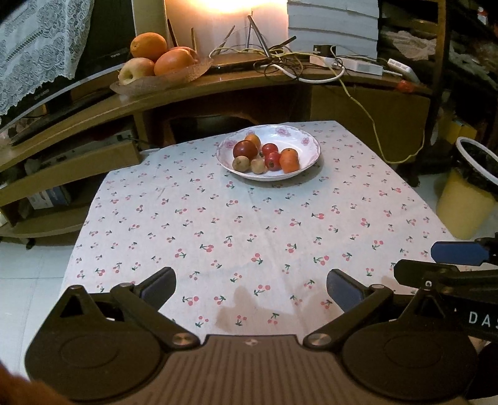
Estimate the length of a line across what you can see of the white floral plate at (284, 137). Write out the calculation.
True size ≈ 18.3 cm
Opposite edges: (216, 153), (320, 153)
Apparent size = 320 - 216 = 104 px
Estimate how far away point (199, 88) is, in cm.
42.1
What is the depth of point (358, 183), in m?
0.359
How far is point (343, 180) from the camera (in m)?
0.369
